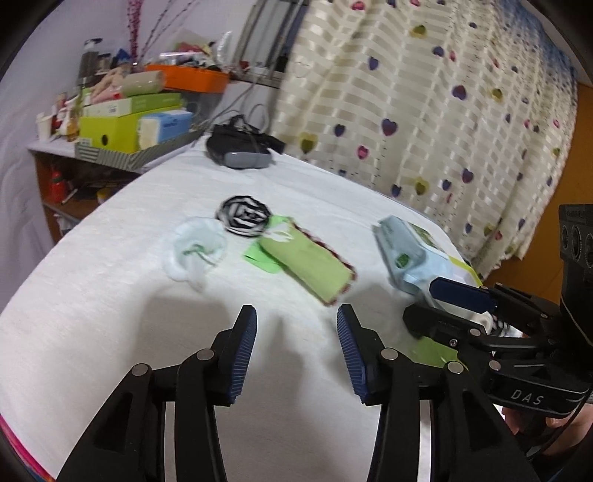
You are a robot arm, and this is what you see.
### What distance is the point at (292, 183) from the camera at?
About 46.2 centimetres.

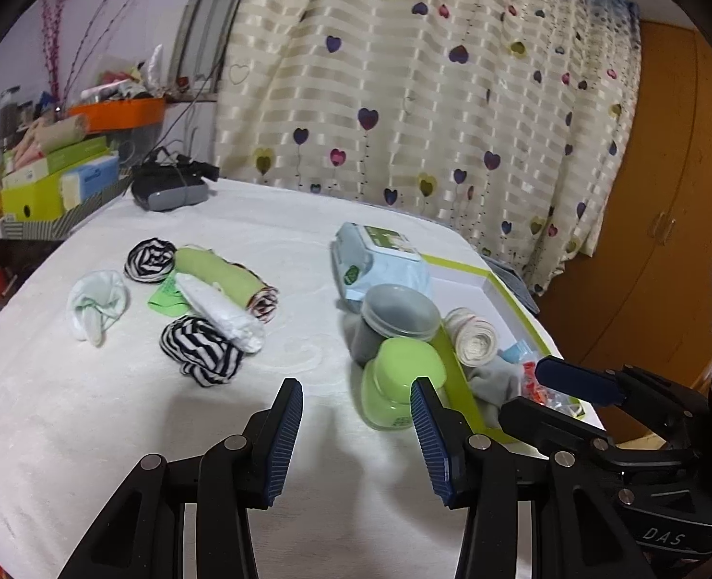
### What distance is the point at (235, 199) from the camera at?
About 51.0 centimetres.

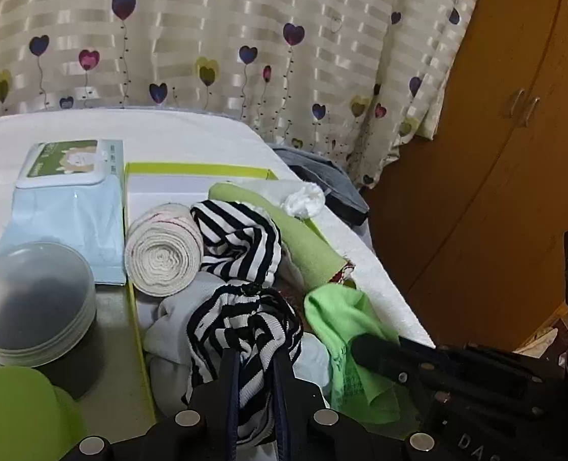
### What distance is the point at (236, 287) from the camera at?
About 13.6 centimetres.

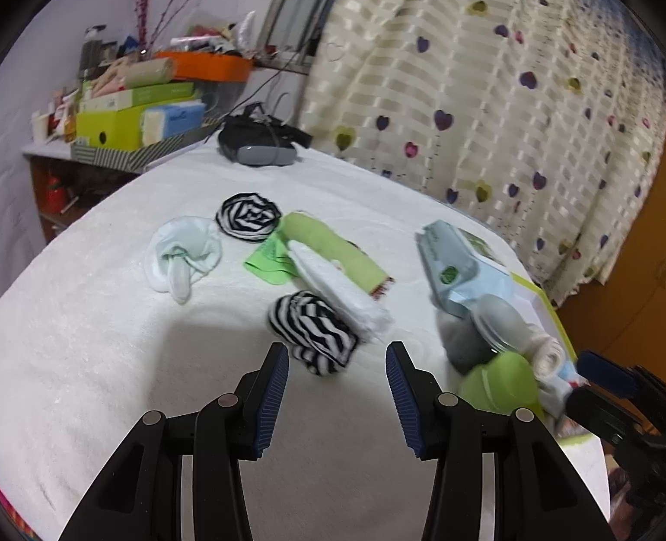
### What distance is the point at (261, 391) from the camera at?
About 8.3 centimetres.

